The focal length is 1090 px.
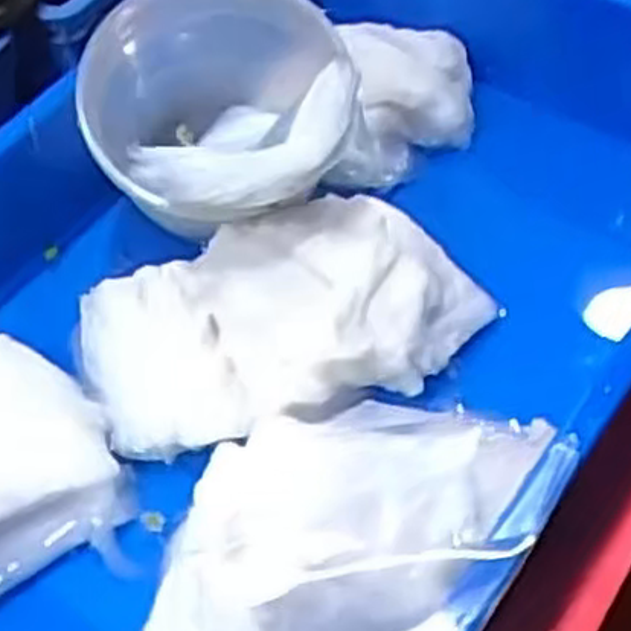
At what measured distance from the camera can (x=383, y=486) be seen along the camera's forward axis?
1.686ft

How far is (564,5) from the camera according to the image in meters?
0.78

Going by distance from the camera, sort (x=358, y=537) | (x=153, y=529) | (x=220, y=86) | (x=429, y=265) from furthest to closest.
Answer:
1. (x=220, y=86)
2. (x=429, y=265)
3. (x=153, y=529)
4. (x=358, y=537)

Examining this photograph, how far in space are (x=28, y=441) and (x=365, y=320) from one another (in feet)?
0.71

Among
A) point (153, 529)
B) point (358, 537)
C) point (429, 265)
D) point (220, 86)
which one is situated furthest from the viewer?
point (220, 86)

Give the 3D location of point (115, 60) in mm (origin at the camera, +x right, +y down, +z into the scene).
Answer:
(-131, -166, 711)

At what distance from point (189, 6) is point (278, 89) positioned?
0.325 ft

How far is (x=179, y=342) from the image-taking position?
2.129 ft

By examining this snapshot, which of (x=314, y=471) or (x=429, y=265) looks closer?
(x=314, y=471)

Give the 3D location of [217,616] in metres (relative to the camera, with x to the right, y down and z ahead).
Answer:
(-0.044, 0.135, 0.488)

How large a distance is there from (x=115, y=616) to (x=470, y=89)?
18.07 inches

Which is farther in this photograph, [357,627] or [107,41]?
[107,41]

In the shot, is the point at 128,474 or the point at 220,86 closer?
the point at 128,474

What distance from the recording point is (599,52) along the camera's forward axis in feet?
2.60

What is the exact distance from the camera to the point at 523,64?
2.693 ft

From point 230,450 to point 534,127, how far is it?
37.5 cm

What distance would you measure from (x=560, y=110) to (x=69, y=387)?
0.42 meters

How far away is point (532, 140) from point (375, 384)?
0.28 metres

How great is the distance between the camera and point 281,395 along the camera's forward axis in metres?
0.61

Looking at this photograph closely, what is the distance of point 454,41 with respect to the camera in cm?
81.8

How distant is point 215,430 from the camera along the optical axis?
2.045ft

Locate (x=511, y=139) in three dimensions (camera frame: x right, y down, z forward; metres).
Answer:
(0.144, -0.130, 0.817)

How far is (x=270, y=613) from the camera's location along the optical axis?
47.9 centimetres
